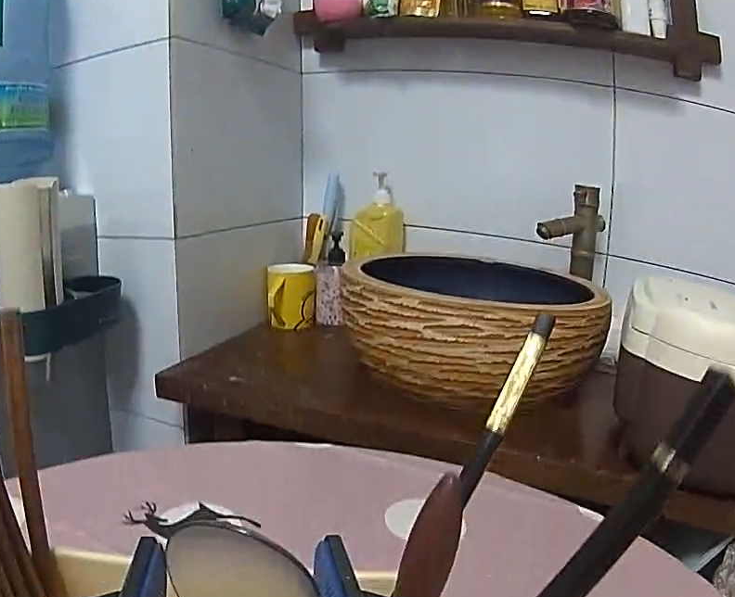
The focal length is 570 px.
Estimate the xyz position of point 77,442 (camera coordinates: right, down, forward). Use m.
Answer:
(-0.470, 0.228, 0.824)

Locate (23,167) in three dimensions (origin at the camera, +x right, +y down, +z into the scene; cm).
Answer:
(-48.7, -21.7, 71.9)

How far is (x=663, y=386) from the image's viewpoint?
0.517 metres

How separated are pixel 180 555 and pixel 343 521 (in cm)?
36.0

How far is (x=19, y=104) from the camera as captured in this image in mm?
672

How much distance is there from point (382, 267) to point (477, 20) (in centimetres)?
45.3

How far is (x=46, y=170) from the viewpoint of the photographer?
0.795 meters

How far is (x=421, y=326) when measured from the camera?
64.5 cm

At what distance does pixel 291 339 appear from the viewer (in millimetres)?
930

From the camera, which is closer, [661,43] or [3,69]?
[3,69]

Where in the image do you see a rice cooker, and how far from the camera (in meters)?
(653, 377), 0.526 meters

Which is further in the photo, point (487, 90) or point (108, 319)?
point (487, 90)

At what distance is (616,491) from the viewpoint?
0.550 metres

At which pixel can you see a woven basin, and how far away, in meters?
[475,324], 0.623 meters

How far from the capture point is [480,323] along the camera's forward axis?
62.2cm

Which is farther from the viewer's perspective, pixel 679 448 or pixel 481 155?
pixel 481 155

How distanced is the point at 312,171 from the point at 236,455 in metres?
0.708

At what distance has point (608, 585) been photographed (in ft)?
1.243

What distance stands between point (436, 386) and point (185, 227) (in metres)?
0.420
